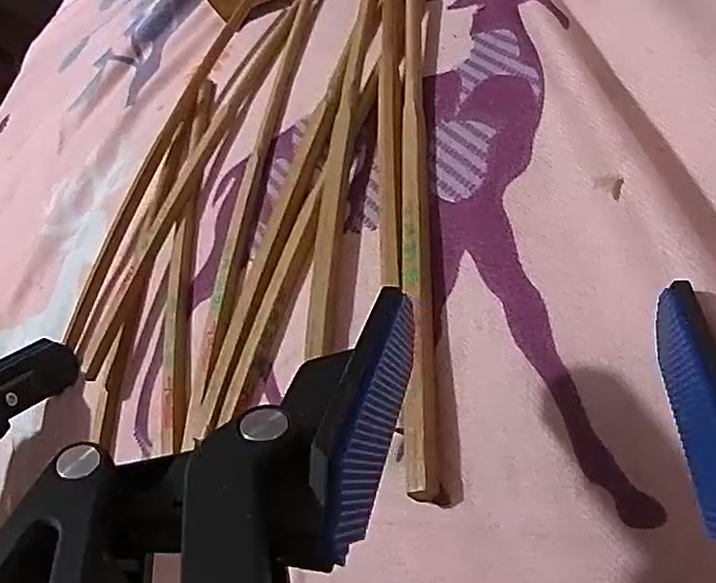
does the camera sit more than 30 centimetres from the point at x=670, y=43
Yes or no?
No
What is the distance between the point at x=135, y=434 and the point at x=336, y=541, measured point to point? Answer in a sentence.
As the crow flies, the point at x=135, y=434 to the point at x=336, y=541 is 16.4 centimetres.
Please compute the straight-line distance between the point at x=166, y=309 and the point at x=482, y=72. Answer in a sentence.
The distance of the point at x=166, y=309 from the point at x=482, y=72 is about 14.1 centimetres.
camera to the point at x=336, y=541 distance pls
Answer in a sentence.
The point at x=336, y=541 is at a depth of 7.9 centimetres.
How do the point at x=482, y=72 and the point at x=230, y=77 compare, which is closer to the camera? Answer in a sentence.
Comparing the point at x=482, y=72 with the point at x=230, y=77, the nearer to the camera is the point at x=482, y=72.
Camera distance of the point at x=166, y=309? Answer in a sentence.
From where the picture was taken, the point at x=166, y=309 is about 23.4 centimetres away.
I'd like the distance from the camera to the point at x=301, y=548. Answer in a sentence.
The point at x=301, y=548 appears at a camera distance of 7.8 centimetres.
